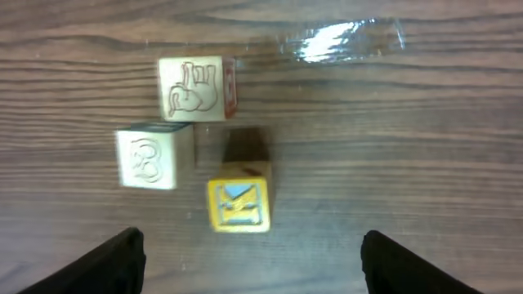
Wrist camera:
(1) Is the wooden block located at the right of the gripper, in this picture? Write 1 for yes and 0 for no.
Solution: 0
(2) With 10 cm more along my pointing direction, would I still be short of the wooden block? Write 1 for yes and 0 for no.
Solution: 0
